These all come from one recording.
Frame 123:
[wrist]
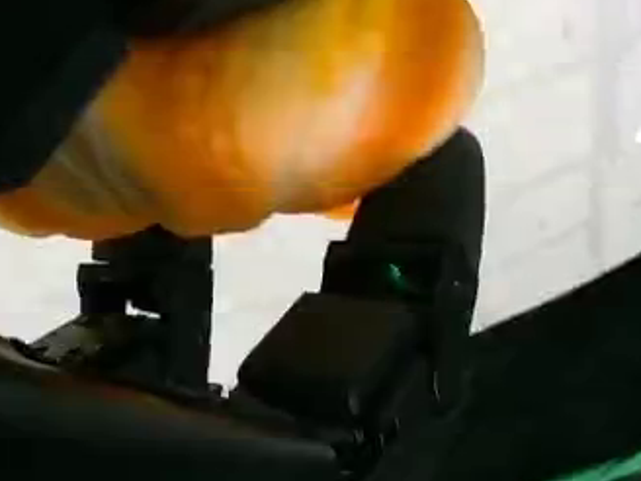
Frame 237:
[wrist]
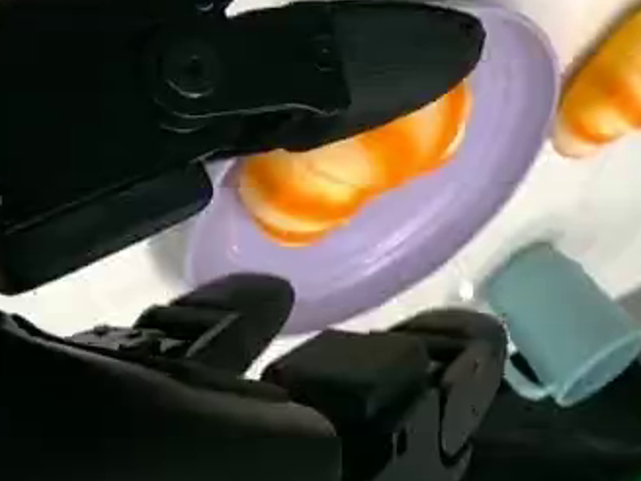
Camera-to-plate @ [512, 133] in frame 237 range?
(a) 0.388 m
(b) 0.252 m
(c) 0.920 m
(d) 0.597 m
(a)
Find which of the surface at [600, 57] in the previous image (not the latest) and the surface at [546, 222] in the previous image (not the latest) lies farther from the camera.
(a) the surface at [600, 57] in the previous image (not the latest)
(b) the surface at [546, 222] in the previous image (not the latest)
(b)
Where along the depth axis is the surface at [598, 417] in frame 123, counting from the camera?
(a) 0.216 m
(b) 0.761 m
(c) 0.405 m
(b)
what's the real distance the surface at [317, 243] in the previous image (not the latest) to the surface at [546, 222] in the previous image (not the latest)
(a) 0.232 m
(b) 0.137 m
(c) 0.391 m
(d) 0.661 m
(b)
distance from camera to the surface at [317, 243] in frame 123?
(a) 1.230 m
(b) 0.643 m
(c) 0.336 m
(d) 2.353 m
(c)
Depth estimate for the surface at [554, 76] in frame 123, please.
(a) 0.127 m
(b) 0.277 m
(b)
